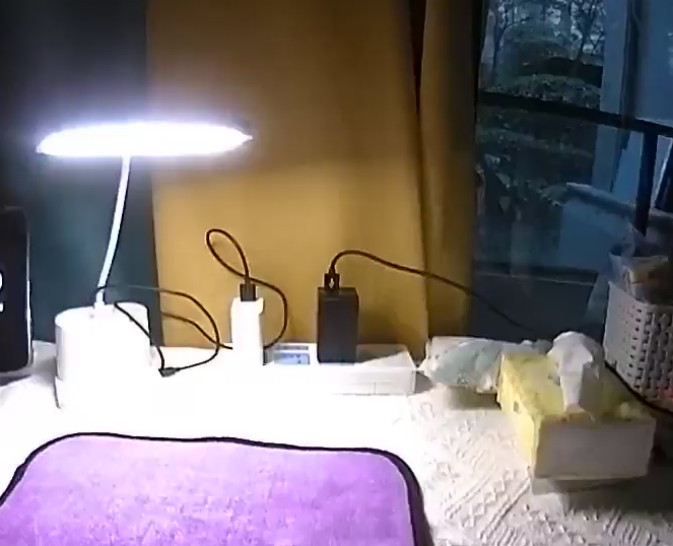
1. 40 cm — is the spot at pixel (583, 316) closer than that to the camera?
no
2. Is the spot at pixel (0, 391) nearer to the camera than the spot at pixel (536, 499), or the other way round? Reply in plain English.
Of the spot at pixel (536, 499) and the spot at pixel (0, 391), the camera is closer to the spot at pixel (536, 499).
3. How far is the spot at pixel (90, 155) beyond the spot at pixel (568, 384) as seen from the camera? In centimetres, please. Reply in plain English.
Seen from the camera, the spot at pixel (90, 155) lies further off than the spot at pixel (568, 384) by about 18.9 cm.
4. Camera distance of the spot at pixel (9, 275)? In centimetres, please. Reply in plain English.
The spot at pixel (9, 275) is at a depth of 59.3 cm.
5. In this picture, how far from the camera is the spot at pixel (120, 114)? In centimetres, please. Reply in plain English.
Looking through the camera, the spot at pixel (120, 114) is about 59.9 cm away.
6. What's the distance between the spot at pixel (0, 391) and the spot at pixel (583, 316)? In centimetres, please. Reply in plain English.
The distance separating the spot at pixel (0, 391) and the spot at pixel (583, 316) is roughly 62.0 cm.
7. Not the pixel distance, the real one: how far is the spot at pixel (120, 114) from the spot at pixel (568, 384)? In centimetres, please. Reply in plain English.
The distance separating the spot at pixel (120, 114) and the spot at pixel (568, 384) is roughly 48.6 cm.
